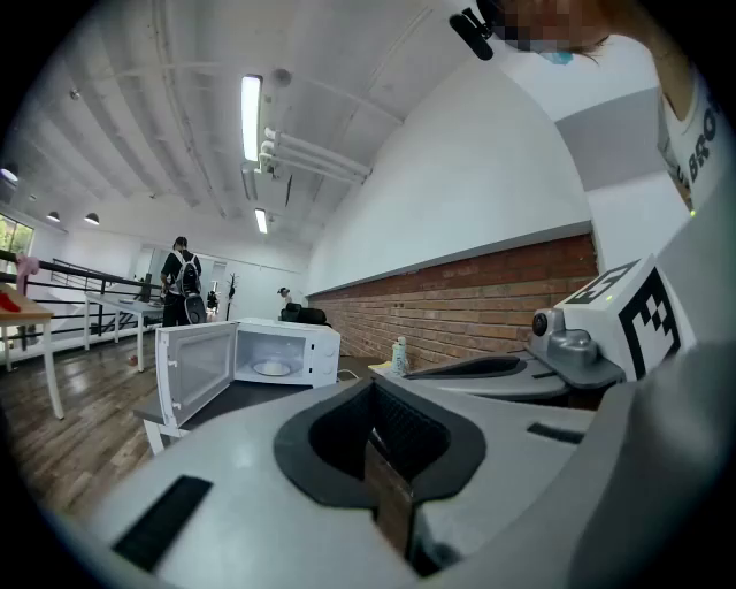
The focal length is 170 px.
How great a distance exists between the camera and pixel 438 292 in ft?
3.22

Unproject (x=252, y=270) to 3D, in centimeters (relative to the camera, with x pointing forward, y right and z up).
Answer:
(436.2, -330.0, 60.8)

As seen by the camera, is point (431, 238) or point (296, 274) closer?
point (431, 238)

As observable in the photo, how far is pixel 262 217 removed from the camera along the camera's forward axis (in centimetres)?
336.4

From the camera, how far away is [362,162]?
6.938ft

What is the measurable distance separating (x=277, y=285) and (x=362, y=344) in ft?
13.06

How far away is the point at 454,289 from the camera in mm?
885

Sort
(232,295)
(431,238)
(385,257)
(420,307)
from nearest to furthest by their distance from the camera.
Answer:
(431,238), (420,307), (385,257), (232,295)

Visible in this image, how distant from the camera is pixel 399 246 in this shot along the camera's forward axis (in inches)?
46.43

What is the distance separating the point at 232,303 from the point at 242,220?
7.969 ft

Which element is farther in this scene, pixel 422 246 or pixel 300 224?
pixel 300 224

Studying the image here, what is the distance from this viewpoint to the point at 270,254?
4.64m

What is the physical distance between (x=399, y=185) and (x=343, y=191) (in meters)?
1.88

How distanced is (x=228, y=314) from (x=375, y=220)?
4.70m

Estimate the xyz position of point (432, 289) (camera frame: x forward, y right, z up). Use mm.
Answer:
(1026, 388, 19)

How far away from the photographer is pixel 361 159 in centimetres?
206.1

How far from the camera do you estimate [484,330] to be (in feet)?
2.30
